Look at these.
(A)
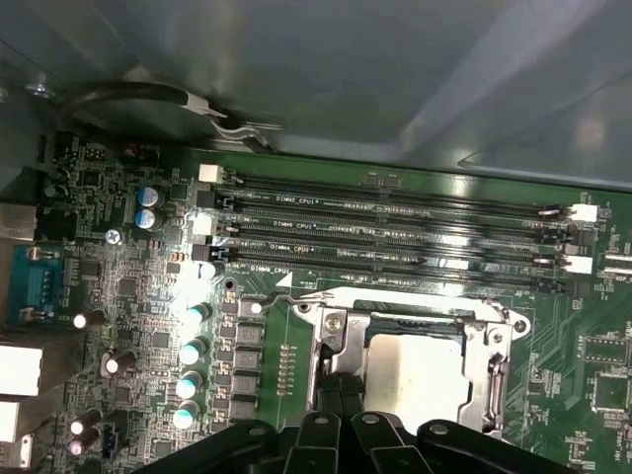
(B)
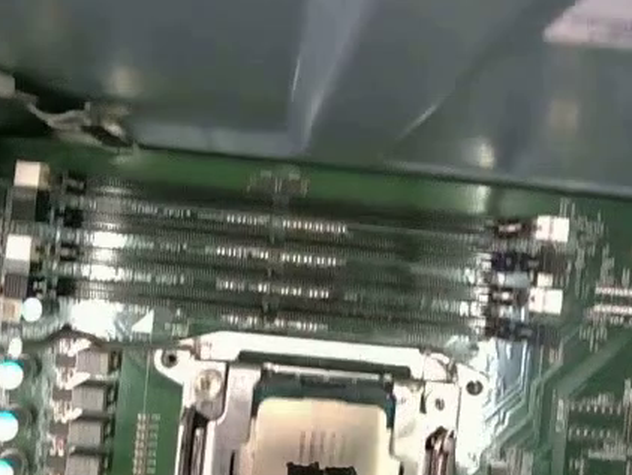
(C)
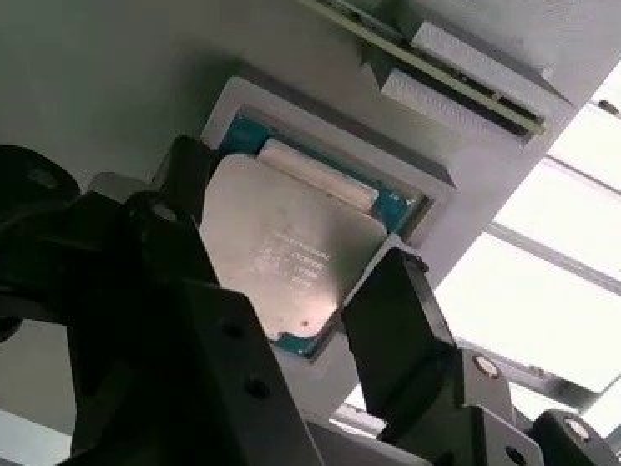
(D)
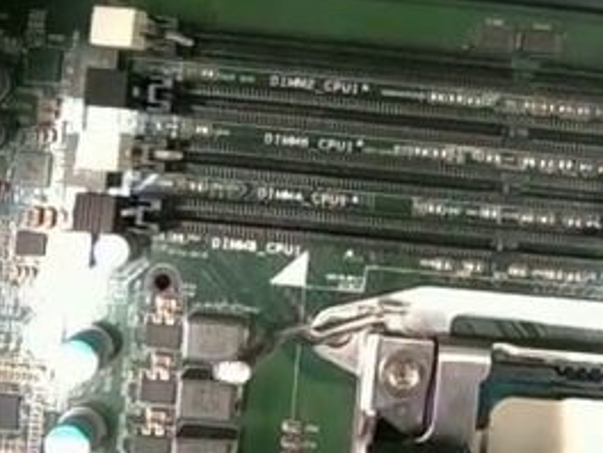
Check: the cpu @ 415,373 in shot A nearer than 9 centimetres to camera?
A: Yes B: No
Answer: B
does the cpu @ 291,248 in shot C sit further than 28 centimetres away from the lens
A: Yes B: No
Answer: B
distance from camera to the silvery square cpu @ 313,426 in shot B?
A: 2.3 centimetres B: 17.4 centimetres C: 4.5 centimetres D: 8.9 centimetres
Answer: B
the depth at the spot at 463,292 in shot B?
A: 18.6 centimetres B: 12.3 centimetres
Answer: A
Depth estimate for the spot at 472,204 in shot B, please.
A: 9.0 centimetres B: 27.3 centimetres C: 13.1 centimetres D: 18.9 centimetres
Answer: D
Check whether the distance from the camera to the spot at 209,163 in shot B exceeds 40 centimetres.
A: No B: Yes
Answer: A
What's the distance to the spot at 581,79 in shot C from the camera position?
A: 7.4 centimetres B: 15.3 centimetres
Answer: B
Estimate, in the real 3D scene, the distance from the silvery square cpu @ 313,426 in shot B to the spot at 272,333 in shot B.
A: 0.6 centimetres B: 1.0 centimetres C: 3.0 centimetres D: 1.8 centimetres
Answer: C
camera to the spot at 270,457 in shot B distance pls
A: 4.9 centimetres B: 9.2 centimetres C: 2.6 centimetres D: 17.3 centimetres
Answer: D
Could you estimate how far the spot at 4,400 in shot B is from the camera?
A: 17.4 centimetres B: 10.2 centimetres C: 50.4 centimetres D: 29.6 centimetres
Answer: A
